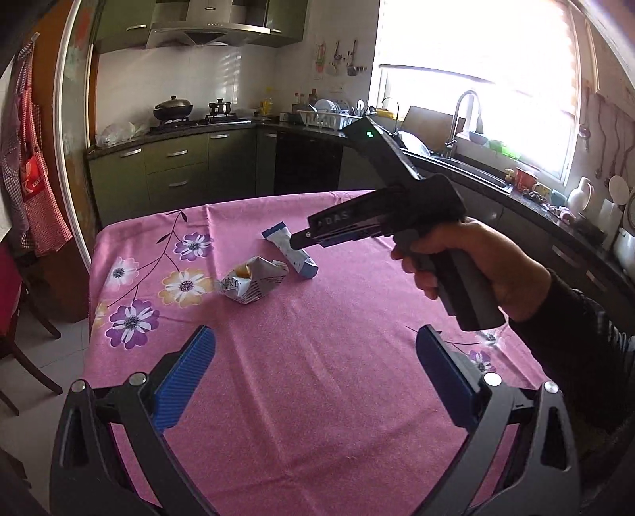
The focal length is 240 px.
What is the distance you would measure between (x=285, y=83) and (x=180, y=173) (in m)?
1.345

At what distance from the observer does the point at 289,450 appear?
0.465 ft

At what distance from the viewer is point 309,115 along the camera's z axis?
1533mm

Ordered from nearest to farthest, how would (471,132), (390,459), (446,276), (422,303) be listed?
1. (390,459)
2. (446,276)
3. (422,303)
4. (471,132)

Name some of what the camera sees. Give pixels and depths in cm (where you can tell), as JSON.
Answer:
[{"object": "sink counter", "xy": [468, 166], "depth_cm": 103.8}, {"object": "chair", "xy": [13, 316]}]

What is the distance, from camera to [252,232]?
39.0cm

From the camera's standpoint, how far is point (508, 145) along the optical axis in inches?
37.13

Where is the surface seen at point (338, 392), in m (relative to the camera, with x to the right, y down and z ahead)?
(0.021, 0.114, 0.189)

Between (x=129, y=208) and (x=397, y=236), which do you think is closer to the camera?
(x=397, y=236)

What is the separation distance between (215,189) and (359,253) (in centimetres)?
164.3

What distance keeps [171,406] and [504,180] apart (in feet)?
4.888

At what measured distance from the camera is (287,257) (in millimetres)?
326

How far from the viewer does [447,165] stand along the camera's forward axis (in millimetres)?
834

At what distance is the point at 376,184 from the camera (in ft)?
3.551

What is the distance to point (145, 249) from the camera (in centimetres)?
31.8

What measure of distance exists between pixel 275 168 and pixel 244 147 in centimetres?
33.5

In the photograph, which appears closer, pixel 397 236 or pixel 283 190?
pixel 397 236

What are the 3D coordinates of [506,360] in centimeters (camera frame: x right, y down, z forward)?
(23.6, 12.3, 21.2)
